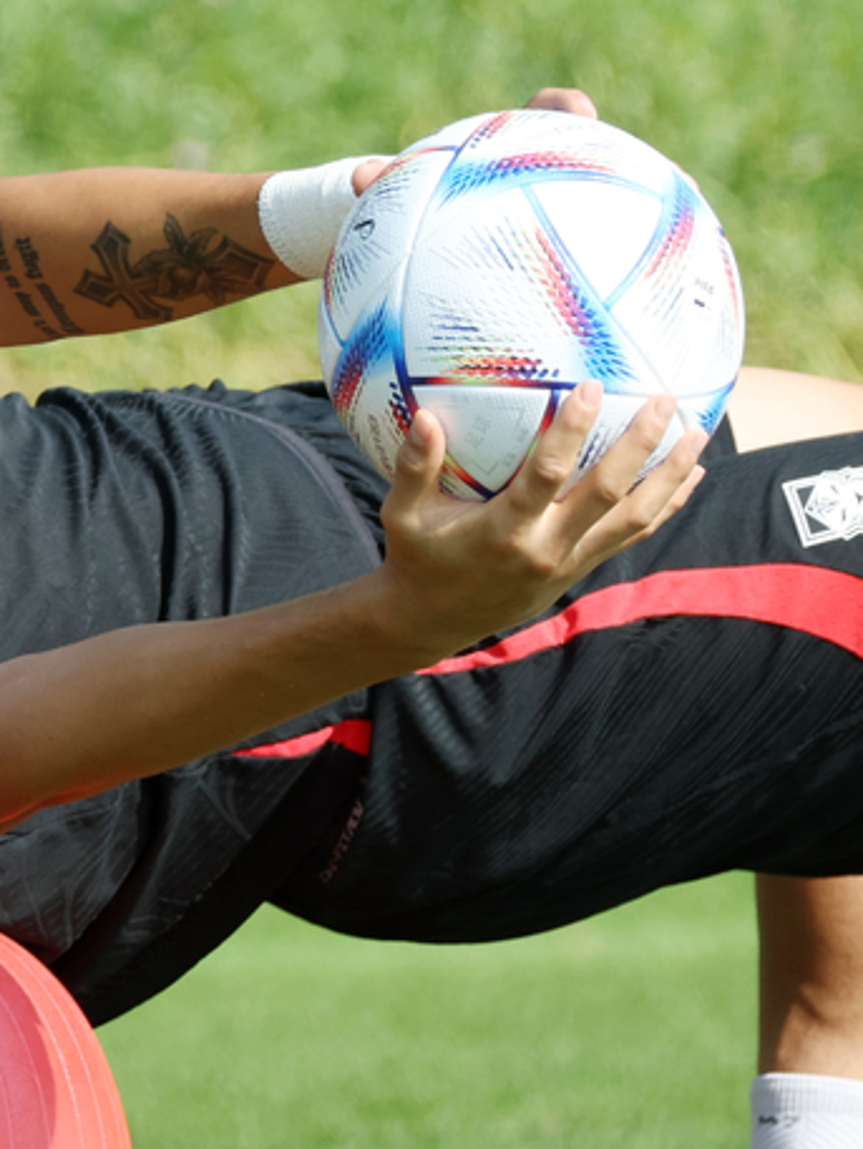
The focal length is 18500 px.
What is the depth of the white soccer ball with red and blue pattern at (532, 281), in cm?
985.3
